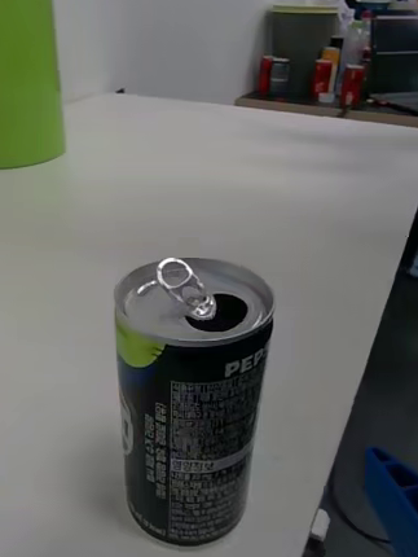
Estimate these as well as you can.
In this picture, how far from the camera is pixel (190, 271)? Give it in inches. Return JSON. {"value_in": 6.7}
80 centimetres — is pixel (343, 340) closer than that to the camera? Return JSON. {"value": true}
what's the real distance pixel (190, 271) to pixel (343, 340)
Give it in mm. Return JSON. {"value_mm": 182}
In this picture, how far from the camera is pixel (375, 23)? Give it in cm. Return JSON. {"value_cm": 161.9}
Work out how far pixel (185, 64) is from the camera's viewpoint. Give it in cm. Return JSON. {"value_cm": 124.6}
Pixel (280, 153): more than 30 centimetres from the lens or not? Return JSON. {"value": true}
